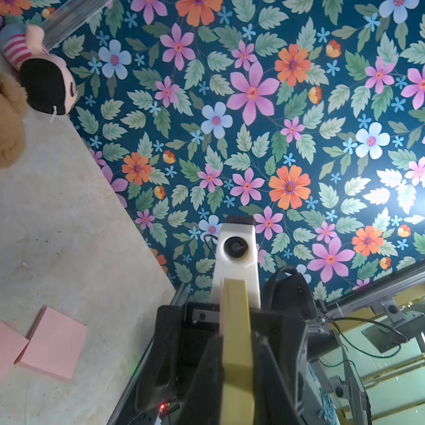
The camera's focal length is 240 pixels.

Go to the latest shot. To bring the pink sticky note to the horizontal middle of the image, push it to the right.
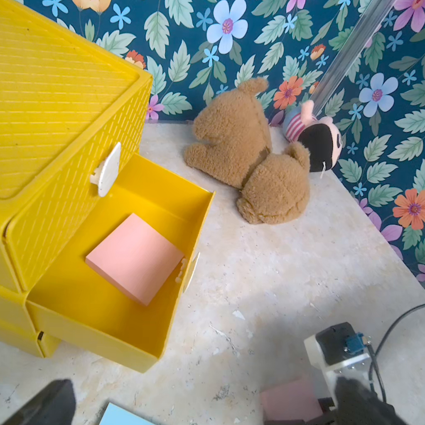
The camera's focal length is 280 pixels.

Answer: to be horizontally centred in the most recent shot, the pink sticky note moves right.
